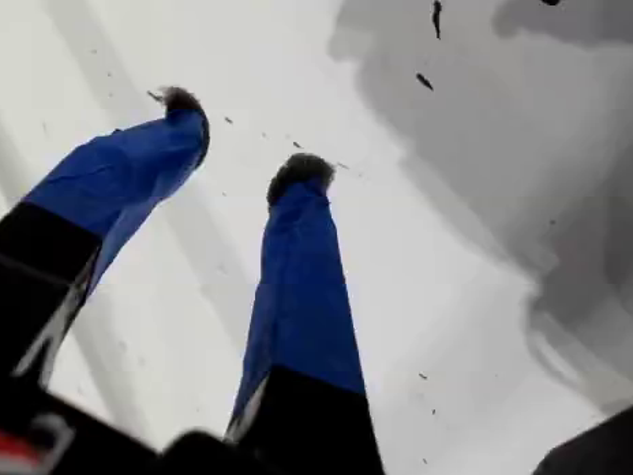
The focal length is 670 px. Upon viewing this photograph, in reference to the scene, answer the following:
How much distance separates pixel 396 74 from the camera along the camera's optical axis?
0.204m

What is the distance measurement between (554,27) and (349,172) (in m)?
0.080

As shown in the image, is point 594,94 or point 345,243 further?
point 345,243

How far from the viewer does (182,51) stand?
26.6 centimetres

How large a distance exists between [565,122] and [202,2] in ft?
0.465

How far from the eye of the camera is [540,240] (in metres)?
0.190

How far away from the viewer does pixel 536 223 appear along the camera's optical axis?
0.189 m

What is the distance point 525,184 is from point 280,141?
0.092m

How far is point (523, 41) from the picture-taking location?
177mm

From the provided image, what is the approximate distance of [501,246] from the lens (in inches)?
7.81

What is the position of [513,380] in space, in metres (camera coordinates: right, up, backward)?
(0.059, -0.043, -0.209)

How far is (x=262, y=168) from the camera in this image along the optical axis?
25.6cm

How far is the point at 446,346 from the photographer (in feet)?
0.730

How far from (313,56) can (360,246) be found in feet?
0.217

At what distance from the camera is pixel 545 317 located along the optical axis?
0.642 ft

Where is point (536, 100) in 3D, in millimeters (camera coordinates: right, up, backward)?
(57, 36, -180)

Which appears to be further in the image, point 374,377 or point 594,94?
point 374,377

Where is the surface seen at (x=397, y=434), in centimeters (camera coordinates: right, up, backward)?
(3.0, -7.3, -24.9)

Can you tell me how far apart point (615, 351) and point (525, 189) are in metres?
0.049

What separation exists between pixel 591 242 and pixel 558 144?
0.027 m
